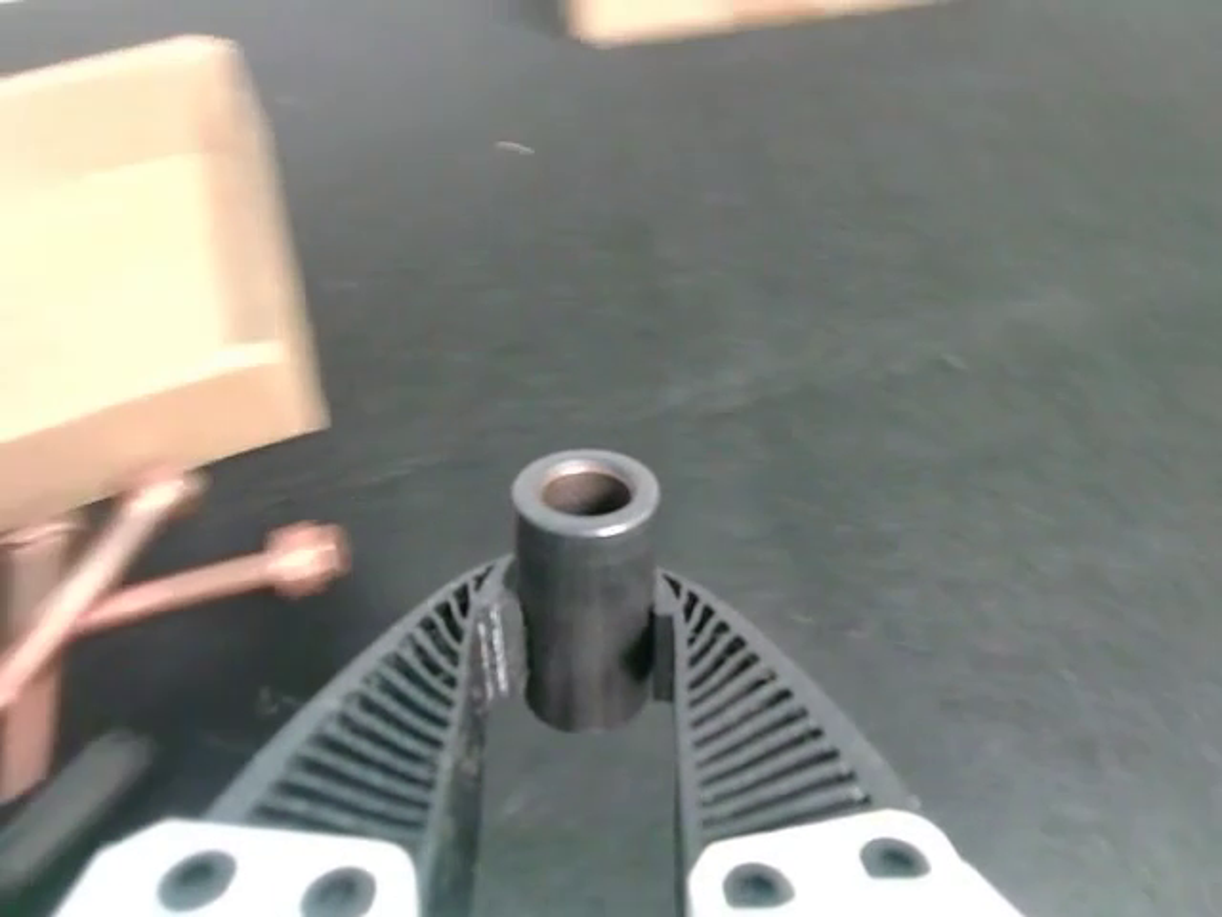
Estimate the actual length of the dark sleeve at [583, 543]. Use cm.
Around 4.2 cm.
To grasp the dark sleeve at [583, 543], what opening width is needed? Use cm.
Around 2.0 cm.
